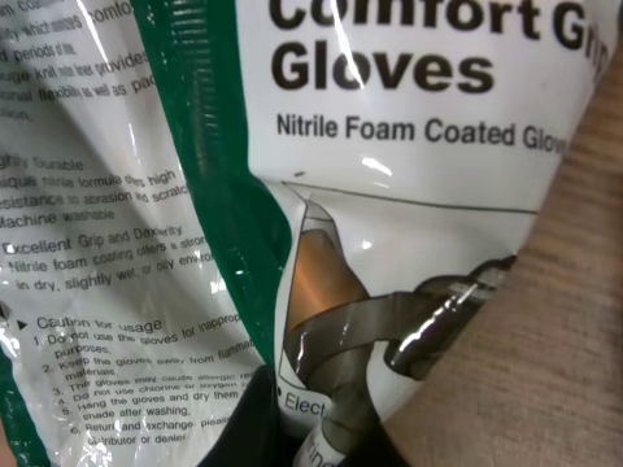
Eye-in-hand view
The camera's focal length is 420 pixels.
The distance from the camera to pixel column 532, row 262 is 3.5 inches.
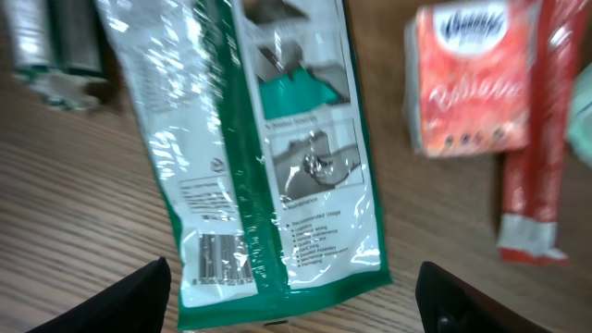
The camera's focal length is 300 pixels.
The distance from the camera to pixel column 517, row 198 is 6.7 inches.
